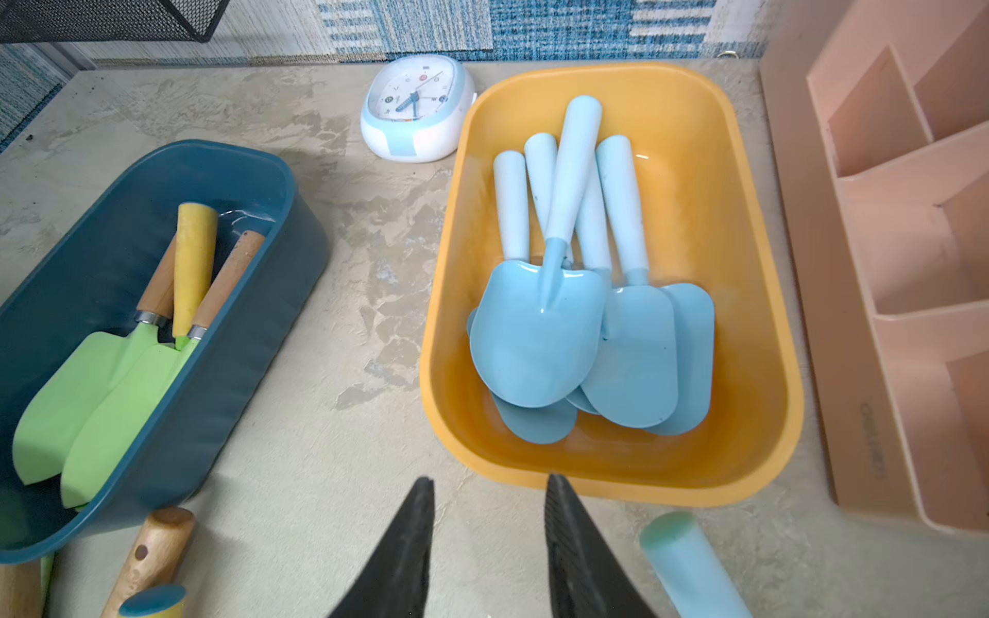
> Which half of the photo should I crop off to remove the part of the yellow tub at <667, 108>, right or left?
right
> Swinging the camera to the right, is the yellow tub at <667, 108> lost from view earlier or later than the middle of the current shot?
later
